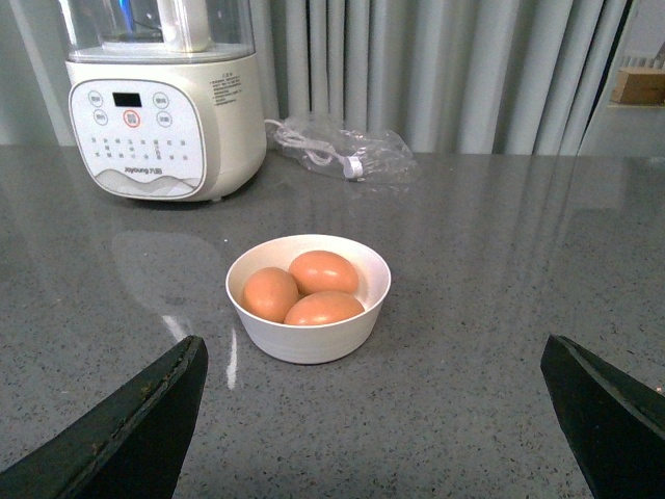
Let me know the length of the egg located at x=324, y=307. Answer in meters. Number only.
0.049
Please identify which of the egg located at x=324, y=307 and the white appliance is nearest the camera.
egg
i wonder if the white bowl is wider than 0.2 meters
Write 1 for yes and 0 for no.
0
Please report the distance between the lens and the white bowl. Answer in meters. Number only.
0.264
